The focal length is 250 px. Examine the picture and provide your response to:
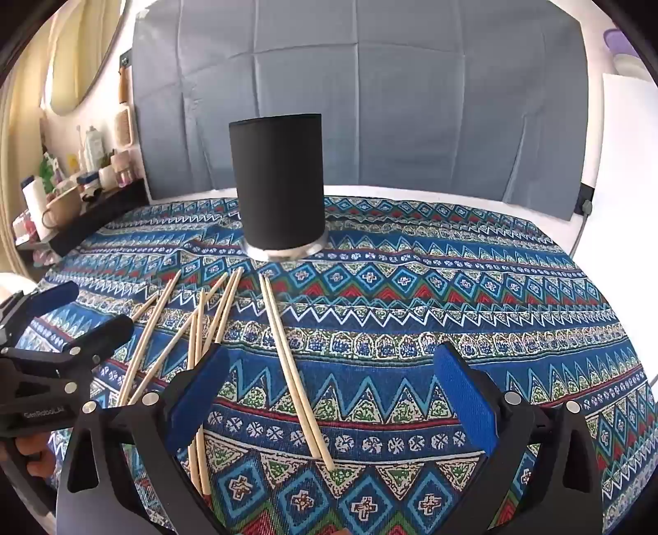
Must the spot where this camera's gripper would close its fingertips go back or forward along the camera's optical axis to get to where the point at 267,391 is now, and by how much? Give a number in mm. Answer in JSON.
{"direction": "forward", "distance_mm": 33}

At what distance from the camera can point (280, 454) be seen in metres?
0.124

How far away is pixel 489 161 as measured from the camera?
42.4 centimetres

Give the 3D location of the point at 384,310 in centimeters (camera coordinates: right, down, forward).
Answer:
(5.2, 3.4, 22.9)

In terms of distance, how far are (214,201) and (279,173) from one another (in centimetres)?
31.1

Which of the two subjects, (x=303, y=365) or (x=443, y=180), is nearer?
(x=303, y=365)

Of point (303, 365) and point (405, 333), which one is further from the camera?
point (405, 333)

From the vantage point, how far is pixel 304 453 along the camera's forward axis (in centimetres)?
12.6

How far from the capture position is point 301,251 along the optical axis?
0.991 feet

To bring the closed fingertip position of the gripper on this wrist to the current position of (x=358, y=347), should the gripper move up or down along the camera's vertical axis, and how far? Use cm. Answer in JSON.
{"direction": "down", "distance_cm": 2.2}

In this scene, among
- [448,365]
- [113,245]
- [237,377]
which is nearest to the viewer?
[448,365]

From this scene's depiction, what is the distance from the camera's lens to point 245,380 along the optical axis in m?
0.169

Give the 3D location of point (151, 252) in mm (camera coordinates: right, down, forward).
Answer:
(-278, -35, 327)

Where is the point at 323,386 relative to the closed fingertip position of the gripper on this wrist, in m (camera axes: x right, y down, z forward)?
(-0.004, 0.043, 0.037)

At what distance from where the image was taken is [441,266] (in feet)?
0.937

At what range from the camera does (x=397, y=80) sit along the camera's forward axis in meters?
0.365

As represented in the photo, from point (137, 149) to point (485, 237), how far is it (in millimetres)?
853

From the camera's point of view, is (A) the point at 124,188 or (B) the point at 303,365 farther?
(A) the point at 124,188

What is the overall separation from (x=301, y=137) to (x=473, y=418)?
0.266m

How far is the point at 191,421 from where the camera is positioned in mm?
65

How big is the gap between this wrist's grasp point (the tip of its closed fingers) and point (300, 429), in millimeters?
66

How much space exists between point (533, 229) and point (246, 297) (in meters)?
0.541

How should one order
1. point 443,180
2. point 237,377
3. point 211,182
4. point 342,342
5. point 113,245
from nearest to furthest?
point 237,377 → point 342,342 → point 113,245 → point 443,180 → point 211,182

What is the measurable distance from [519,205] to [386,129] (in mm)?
362

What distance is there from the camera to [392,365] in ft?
0.589

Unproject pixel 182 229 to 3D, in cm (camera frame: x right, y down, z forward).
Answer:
(-25.6, -7.9, 39.0)

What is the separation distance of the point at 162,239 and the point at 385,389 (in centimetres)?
41.0
